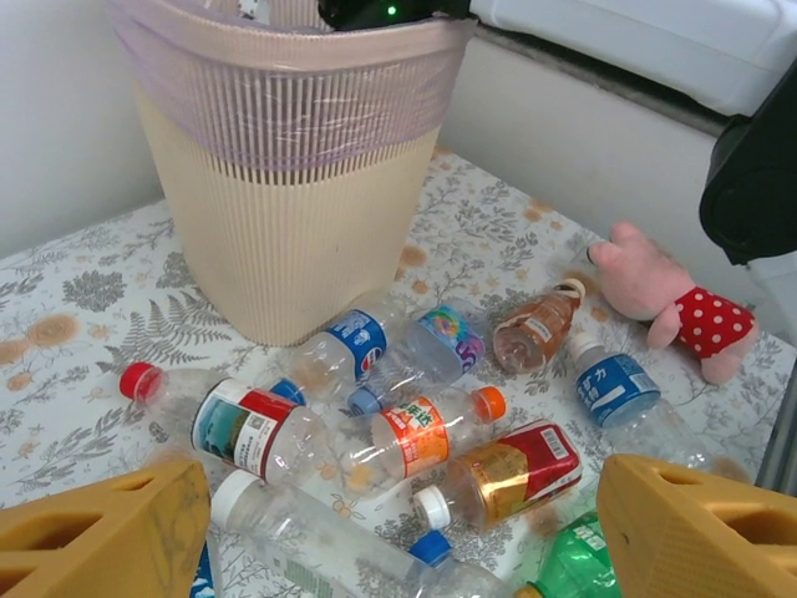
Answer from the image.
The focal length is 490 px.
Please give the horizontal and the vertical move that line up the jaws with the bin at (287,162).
Correction is 76 millimetres left and 14 millimetres up.
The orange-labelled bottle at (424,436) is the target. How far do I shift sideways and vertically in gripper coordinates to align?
You'd move 20 millimetres right and 189 millimetres down.
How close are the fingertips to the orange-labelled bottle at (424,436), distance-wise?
Roughly 299 millimetres.
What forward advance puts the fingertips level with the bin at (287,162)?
About 266 millimetres.
